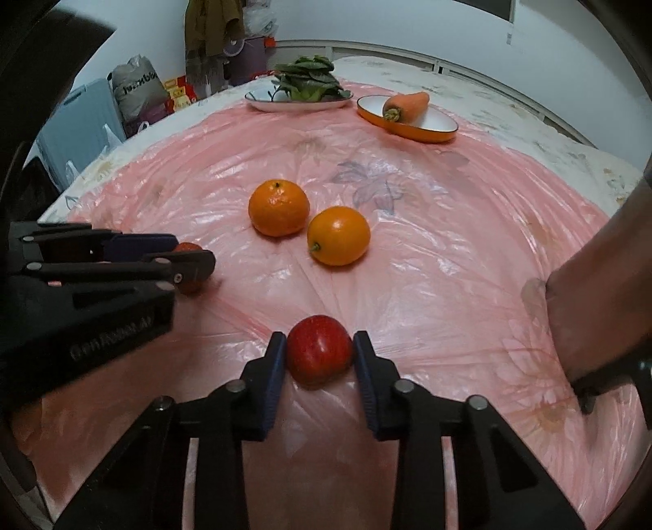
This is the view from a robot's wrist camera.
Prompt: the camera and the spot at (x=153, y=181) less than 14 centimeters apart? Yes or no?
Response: No

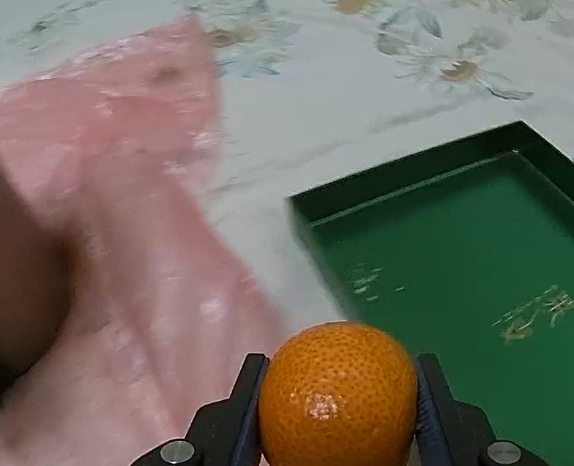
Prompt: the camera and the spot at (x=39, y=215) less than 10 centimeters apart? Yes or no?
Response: No

